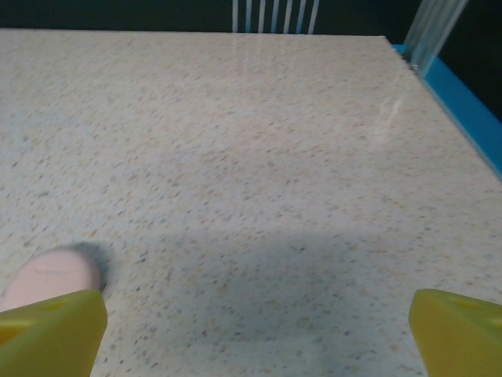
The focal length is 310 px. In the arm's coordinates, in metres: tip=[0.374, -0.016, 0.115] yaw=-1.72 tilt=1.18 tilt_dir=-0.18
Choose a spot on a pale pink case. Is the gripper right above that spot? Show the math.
Pale pink case: pixel (49, 276)
Spot straight below the gripper: (242, 374)
Offset right in the image ≈ -0.115 m
Offset up in the image ≈ 0.044 m
Image right, in the arm's axes = (cos(yaw), sin(yaw)) = (cos(-1.72), sin(-1.72)) = (-0.149, -0.989)
Image up, in the arm's axes = (-sin(yaw), cos(yaw)) = (0.989, -0.149)
Move = offset right × image right + offset up × image up = -0.115 × (-0.149, -0.989) + 0.044 × (0.989, -0.149) = (0.061, 0.107) m
New position = tip + move = (0.374, -0.016) + (0.061, 0.107) = (0.435, 0.091) m
Distance to move = √(0.061² + 0.107²) = 0.123 m
Lined up (within 0.02 m)? 0.123 ≥ 0.02, so no
